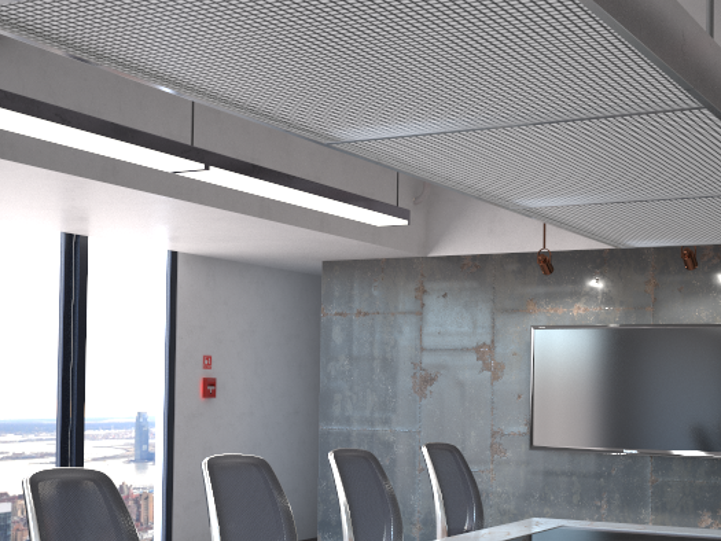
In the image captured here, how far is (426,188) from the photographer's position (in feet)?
31.9

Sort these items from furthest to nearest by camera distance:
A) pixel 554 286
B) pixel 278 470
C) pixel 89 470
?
pixel 278 470, pixel 554 286, pixel 89 470

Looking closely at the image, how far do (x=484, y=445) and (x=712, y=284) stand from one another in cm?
217

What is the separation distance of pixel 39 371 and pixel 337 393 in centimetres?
255

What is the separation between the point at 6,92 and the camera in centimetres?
465

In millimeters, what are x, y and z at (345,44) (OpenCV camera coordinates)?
(-36, -566, 3117)

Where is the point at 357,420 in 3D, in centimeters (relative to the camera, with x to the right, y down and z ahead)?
(-2, 126, 1011)

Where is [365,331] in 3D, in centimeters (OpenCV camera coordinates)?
(5, 51, 1015)

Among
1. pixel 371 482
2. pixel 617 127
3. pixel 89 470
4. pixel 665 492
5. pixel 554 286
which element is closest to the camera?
pixel 617 127

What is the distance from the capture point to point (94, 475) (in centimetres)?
424

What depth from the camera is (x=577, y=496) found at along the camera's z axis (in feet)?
29.8

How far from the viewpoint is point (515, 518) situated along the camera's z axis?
932cm

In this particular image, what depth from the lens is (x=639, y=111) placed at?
3.69 metres

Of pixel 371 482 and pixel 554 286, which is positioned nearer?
pixel 371 482

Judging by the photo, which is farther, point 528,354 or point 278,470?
point 278,470

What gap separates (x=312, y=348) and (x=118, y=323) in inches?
108

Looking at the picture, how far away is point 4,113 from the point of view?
15.2 ft

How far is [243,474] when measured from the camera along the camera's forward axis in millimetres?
5085

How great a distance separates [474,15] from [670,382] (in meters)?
6.31

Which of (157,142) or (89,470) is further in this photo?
(157,142)

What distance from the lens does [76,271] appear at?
9.16 meters

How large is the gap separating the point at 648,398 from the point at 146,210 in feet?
12.5

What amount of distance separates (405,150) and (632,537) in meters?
2.48
